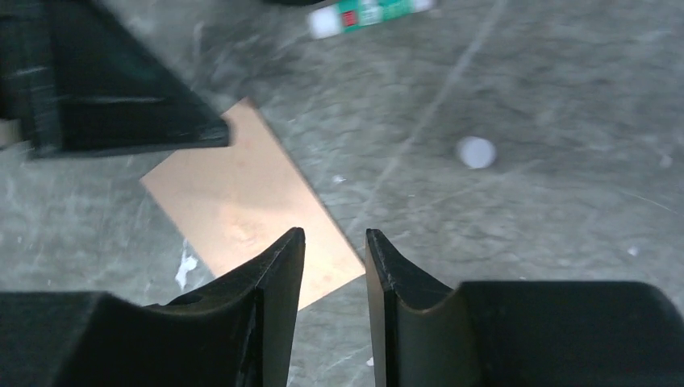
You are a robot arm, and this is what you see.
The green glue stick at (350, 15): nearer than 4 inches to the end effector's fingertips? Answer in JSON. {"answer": false}
